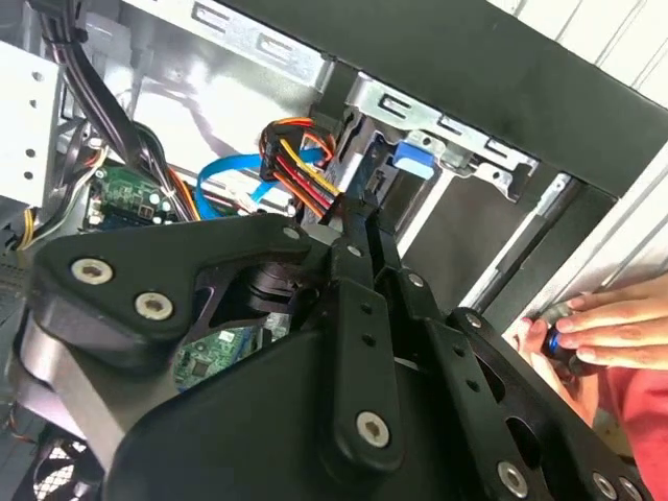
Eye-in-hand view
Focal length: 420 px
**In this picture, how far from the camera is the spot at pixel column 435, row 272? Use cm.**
27.6 centimetres from the camera.

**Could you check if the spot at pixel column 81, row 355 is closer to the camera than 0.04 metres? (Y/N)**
N.

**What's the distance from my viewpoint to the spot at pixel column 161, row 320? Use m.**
That's 0.067 metres.

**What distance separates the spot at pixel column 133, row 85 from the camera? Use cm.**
The camera is 24.4 centimetres from the spot at pixel column 133, row 85.

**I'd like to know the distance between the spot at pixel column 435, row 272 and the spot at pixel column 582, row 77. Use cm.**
Straight line: 15.3 centimetres.

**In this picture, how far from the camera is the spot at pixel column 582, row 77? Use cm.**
Roughly 14.5 centimetres from the viewpoint.

